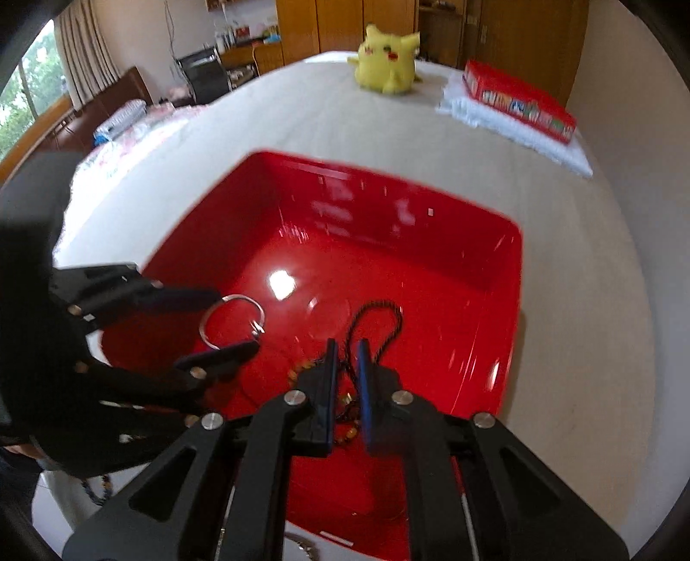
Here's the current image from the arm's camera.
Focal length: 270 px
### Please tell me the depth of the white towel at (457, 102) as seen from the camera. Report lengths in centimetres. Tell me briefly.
39.1 cm or so.

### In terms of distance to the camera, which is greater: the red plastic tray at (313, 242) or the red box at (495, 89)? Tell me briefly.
The red box, I'd say.

